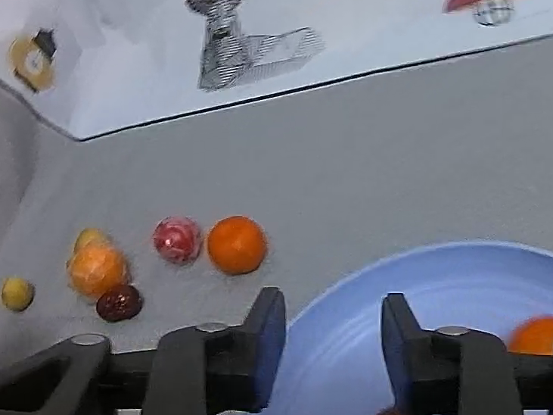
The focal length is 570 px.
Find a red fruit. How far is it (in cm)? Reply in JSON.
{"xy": [177, 237], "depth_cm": 36.2}
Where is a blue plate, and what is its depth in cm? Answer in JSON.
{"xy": [332, 384], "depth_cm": 27.1}
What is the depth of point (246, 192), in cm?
40.4
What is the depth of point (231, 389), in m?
0.096
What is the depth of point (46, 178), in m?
0.491
